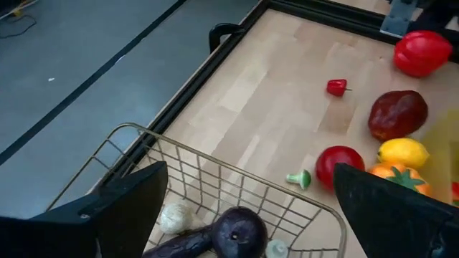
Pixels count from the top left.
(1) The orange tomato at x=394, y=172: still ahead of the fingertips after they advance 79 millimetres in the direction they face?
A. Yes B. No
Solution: A
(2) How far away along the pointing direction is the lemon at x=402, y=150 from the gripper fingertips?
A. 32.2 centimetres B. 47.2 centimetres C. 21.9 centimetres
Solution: C
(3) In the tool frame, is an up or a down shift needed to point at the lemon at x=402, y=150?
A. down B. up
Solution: A
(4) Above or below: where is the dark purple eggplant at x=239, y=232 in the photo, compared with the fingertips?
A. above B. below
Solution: B
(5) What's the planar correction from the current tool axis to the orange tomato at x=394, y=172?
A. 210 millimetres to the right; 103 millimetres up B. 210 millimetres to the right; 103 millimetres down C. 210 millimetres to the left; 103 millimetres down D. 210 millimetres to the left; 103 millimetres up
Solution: B
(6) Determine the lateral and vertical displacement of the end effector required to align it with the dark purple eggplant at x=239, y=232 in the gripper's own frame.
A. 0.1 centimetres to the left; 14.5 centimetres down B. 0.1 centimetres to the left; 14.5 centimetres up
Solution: A
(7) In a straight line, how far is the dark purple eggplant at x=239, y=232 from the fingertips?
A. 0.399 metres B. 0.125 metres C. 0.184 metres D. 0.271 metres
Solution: C
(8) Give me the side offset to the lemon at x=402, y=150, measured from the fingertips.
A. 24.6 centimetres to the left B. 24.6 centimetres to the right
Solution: B
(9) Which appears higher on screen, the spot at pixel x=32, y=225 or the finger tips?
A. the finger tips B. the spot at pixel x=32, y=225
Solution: A
